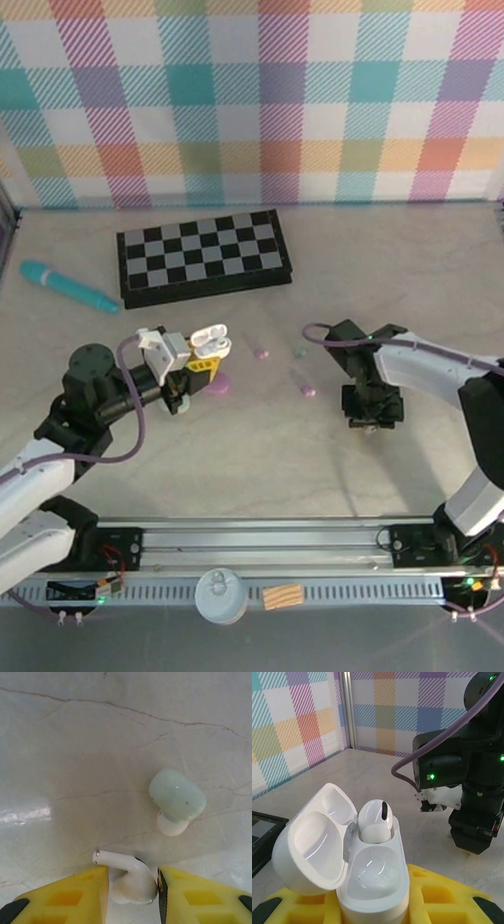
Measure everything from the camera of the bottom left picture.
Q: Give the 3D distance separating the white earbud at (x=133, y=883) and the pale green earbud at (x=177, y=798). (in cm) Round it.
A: 4 cm
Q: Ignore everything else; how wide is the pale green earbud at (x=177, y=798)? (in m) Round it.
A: 0.02 m
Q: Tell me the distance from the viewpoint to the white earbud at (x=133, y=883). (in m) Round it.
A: 0.09 m
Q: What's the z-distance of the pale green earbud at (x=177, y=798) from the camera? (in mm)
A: 73 mm
